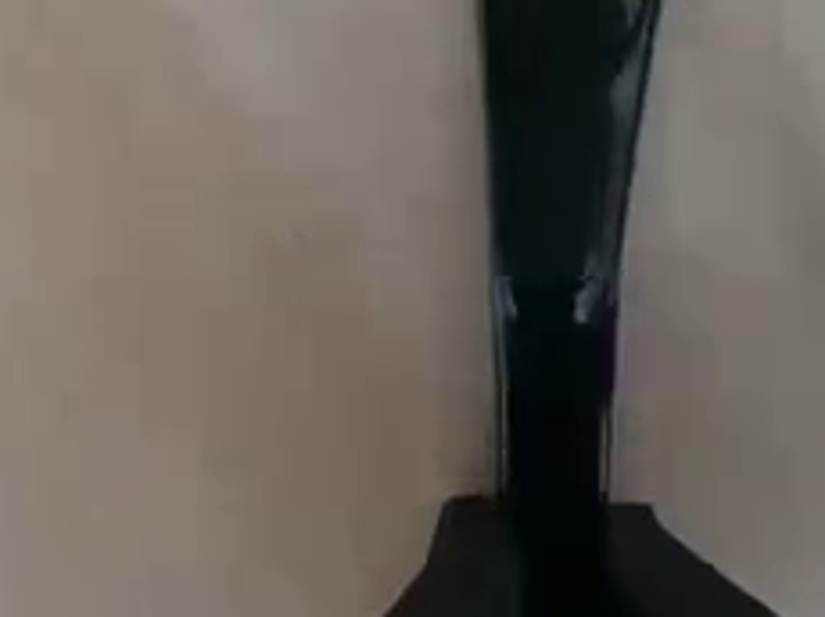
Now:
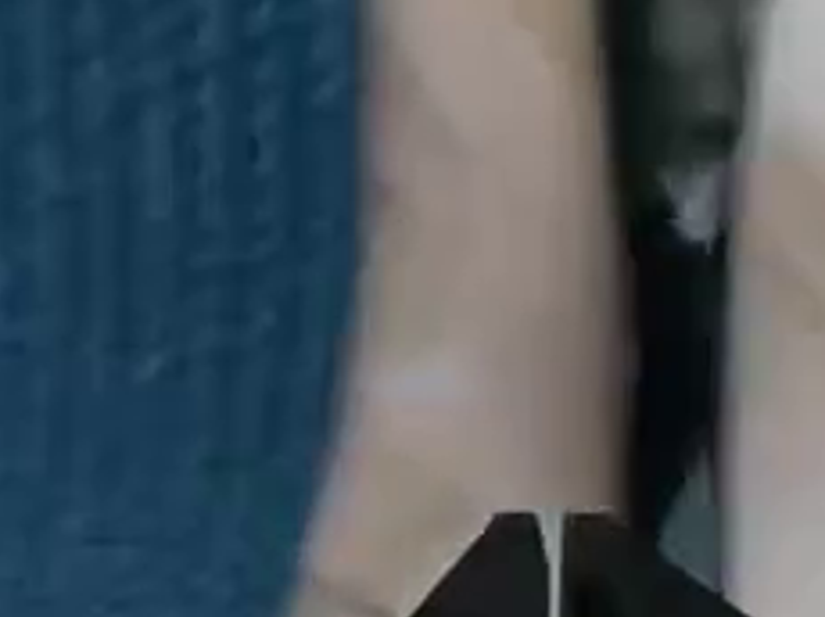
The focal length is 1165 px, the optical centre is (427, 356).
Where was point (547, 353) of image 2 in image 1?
out of view
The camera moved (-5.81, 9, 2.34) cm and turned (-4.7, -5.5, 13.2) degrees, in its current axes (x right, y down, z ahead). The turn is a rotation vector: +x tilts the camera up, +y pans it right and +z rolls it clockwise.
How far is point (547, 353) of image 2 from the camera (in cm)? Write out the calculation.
Same point in image 1: out of view, so can't triangulate
Estimated depth ≈ 11.0 cm
